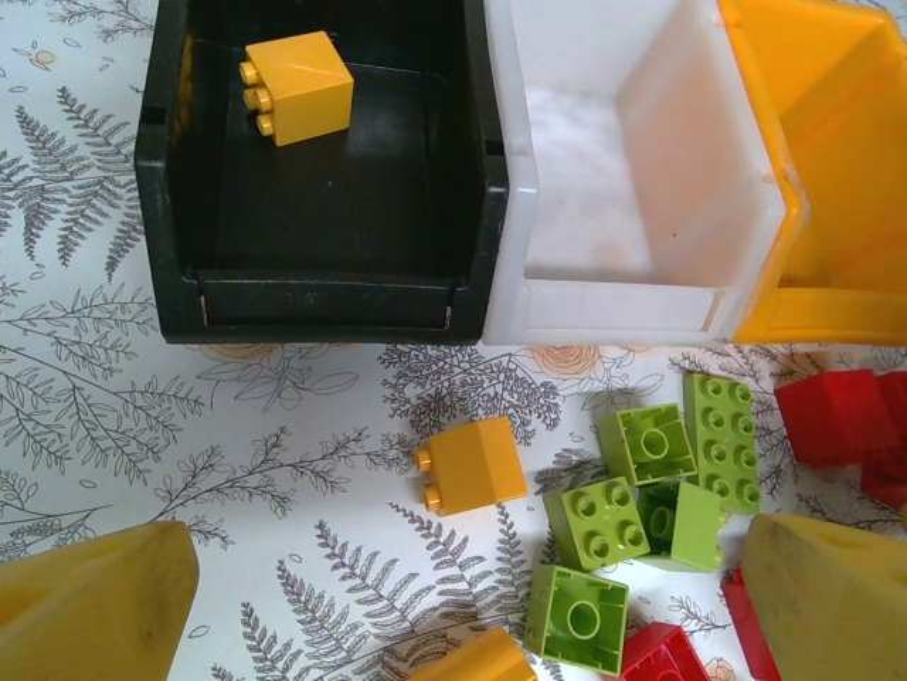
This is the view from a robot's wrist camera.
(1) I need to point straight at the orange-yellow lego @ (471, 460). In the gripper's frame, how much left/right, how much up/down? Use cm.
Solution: The gripper should go 0.3 centimetres to the right and 6.1 centimetres down.
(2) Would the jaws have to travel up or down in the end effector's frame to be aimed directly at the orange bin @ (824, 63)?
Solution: To aim directly at the orange bin @ (824, 63), the end effector must shift, in its own frame, up.
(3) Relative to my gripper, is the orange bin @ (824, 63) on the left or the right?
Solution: From what I can see, right.
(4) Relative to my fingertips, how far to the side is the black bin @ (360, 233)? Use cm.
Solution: 4.8 centimetres to the left, more or less.
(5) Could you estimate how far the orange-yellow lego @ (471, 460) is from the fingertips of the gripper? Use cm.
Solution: 11.7 centimetres.
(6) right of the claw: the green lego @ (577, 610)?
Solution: Yes
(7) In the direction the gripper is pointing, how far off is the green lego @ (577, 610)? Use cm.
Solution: The green lego @ (577, 610) is 7.4 centimetres ahead.
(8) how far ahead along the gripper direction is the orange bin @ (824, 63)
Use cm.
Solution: 29.1 centimetres ahead.
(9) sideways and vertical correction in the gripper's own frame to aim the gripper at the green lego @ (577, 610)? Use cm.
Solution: The alignment correction needed for the green lego @ (577, 610) in gripper coordinates is 4.3 centimetres to the right and 11.2 centimetres down.
